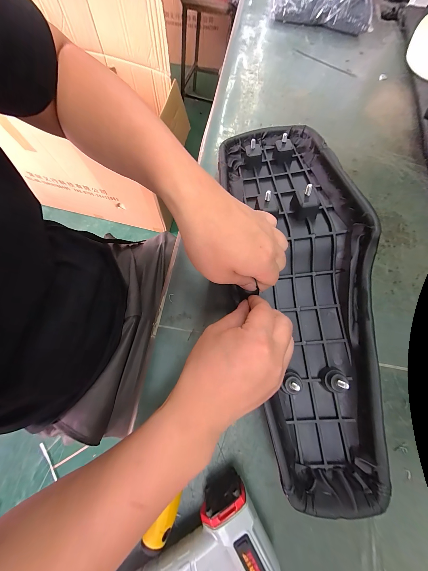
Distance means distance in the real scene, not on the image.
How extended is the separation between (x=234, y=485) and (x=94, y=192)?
1133 mm

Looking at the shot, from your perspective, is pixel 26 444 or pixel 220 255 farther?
pixel 26 444

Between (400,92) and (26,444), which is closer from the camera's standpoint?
(400,92)

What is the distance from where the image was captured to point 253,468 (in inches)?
9.99

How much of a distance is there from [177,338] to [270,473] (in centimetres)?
20.3

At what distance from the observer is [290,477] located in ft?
0.68

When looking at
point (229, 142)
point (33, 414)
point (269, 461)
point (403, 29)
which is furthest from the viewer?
point (403, 29)

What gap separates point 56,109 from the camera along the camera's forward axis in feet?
0.71

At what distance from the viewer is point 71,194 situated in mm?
997

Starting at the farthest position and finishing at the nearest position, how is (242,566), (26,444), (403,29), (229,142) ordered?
(26,444)
(403,29)
(229,142)
(242,566)

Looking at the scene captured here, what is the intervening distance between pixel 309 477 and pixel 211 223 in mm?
275

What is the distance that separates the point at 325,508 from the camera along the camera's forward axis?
0.651 feet

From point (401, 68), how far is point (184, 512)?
3.329ft

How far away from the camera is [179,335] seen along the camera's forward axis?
0.31m

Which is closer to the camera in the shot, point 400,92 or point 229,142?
point 229,142

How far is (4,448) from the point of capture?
867mm

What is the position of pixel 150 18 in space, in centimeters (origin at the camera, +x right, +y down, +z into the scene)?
(-22.1, -92.2, 71.5)

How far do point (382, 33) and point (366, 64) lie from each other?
162 millimetres

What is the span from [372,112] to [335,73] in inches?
6.25

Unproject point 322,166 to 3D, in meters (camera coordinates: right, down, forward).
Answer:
(0.159, -0.173, 0.301)

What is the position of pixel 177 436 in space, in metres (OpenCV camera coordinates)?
(-0.028, 0.116, 0.159)

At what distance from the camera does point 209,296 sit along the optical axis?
31.6cm

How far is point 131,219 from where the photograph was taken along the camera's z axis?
1093mm
